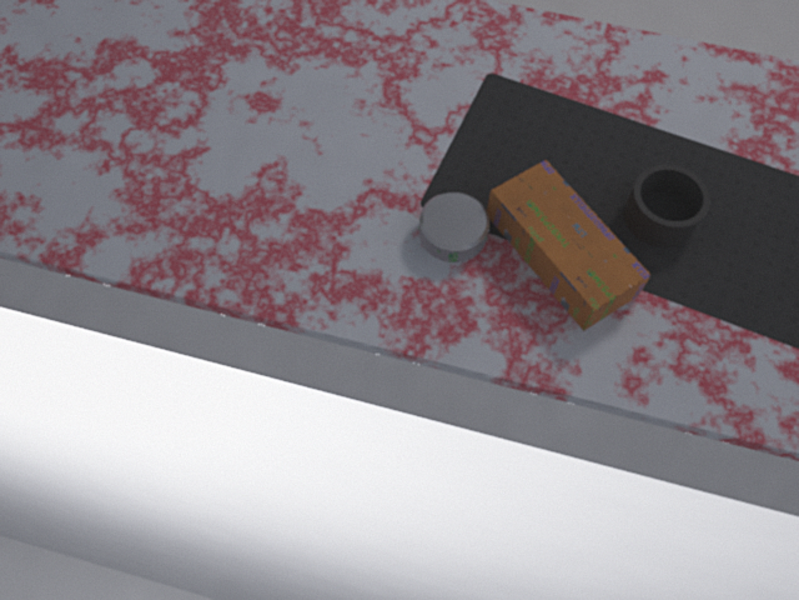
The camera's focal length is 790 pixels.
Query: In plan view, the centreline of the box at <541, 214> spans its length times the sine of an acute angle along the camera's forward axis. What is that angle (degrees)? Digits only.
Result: 57
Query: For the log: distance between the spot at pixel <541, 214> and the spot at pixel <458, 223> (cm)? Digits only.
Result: 10
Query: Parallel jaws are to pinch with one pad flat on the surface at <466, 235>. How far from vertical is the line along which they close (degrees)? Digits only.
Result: 0
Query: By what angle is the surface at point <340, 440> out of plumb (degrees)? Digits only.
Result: 0
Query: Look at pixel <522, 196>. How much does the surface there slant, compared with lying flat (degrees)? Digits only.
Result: 0
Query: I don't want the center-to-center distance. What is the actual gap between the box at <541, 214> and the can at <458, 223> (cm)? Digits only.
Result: 1
